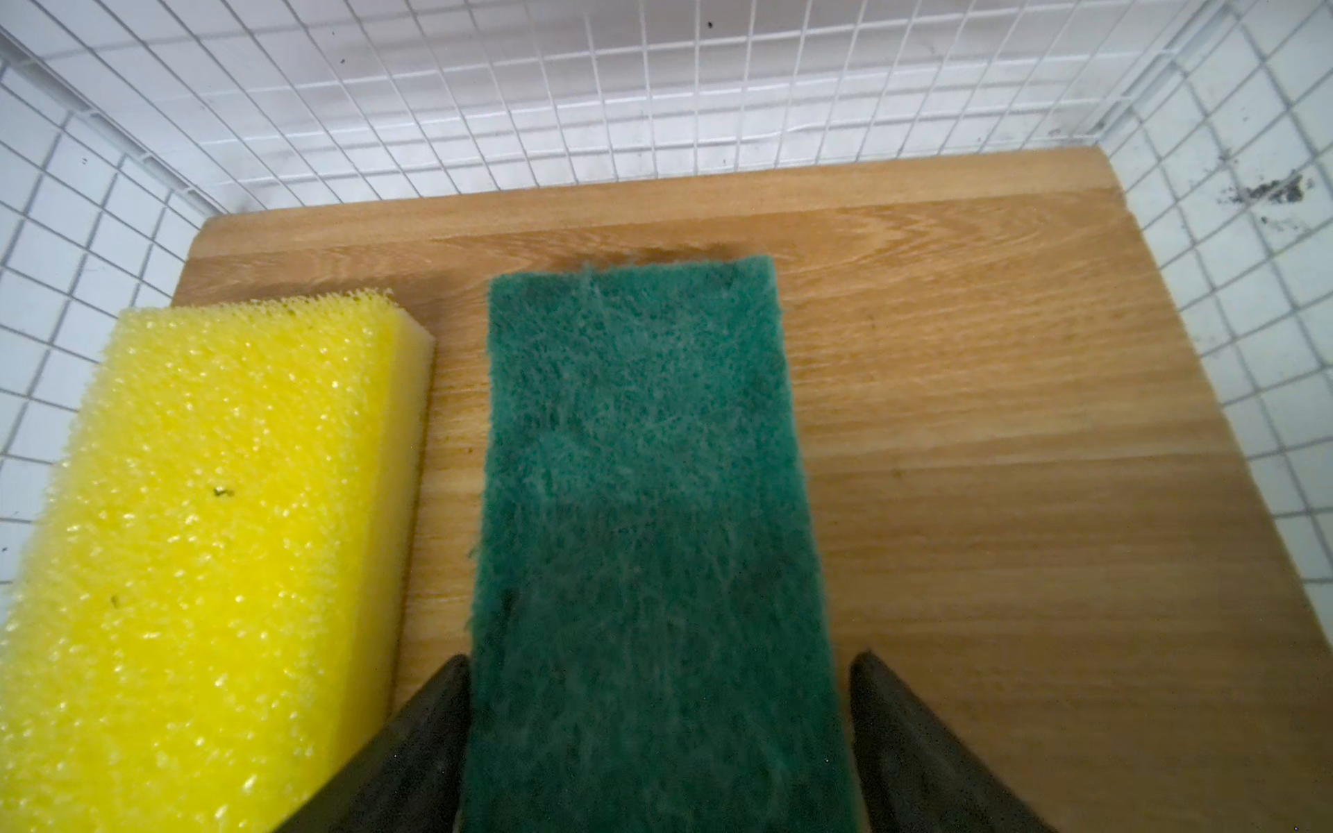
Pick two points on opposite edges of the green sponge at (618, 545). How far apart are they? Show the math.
True size ≈ 6.6 cm
Edges: (481, 545), (814, 545)
Size in pixels = 814 - 481 = 333 px
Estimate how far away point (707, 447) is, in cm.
9.9
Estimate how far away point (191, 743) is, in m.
0.09
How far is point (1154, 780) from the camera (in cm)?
9.2
